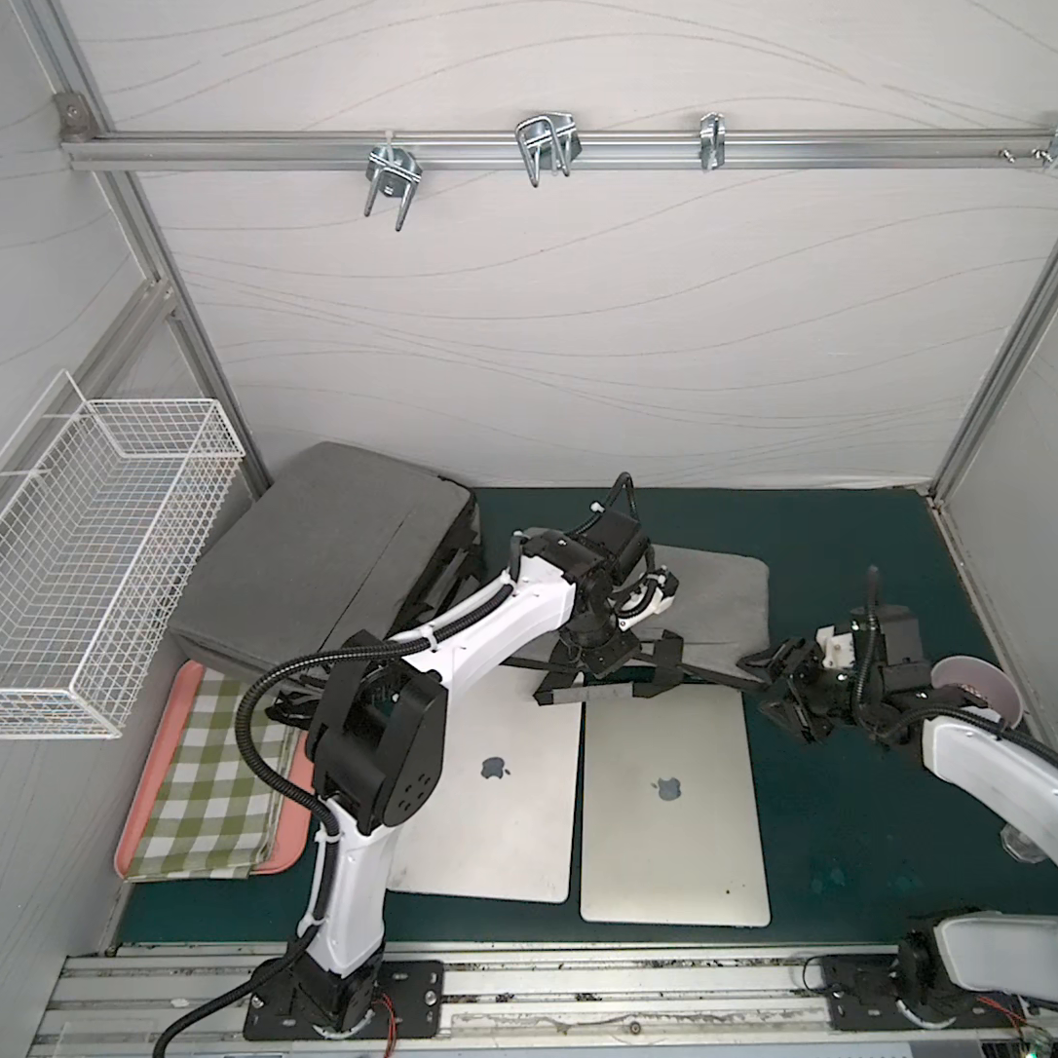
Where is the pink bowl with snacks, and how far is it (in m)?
(969, 669), 0.959 m
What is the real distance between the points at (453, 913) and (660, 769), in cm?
29.8
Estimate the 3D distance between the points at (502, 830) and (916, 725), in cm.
48.6
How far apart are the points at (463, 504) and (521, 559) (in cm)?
49.0
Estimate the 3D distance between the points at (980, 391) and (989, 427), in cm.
6.2
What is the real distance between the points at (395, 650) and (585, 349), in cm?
65.5
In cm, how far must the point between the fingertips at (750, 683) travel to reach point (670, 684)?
10.0
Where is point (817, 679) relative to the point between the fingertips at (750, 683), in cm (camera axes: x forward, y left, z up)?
-10.0, -5.1, 2.2
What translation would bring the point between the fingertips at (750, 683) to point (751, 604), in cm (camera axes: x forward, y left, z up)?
11.2, -2.8, 9.1
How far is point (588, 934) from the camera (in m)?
0.796
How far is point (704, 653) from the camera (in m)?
0.901
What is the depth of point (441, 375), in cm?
108.6
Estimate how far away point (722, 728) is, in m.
0.946
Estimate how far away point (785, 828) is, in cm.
86.0
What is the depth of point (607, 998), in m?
0.769
